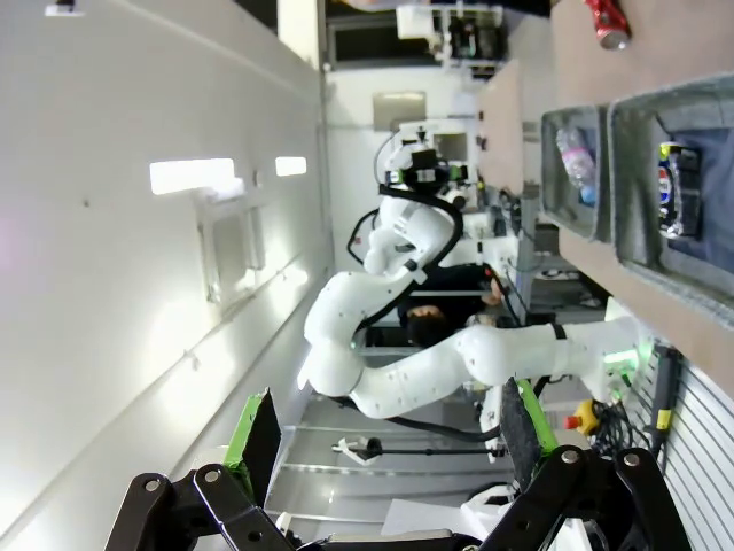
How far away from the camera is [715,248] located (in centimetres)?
35.3

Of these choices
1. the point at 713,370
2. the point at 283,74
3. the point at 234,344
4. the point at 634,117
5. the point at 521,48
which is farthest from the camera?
the point at 283,74

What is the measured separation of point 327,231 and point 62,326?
4.170 metres

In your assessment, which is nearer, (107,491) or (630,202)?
(630,202)

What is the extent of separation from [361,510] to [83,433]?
2.872 m

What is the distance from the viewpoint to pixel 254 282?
3.361 metres

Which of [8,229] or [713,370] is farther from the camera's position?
[8,229]

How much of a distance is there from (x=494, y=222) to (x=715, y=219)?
69.24 inches

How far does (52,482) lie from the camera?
129.9cm

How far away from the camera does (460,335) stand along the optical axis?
0.878 m

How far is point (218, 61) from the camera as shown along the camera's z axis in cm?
274.7

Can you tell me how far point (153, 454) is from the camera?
79.60 inches

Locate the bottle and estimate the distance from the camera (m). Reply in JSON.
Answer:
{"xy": [574, 155], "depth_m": 0.692}

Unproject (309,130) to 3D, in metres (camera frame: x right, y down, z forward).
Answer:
(-0.651, -1.824, 4.737)

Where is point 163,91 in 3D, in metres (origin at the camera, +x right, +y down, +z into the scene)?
(-1.215, -1.169, 2.160)

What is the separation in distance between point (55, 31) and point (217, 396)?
2.453m

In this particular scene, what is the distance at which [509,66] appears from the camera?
1609mm

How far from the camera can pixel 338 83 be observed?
5278mm
